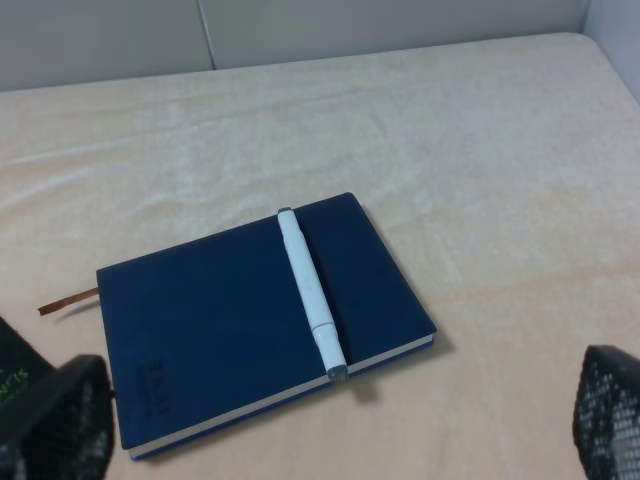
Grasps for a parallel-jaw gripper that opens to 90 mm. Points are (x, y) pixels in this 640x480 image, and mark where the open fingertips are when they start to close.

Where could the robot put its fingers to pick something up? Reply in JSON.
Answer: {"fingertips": [[282, 292], [333, 279]]}

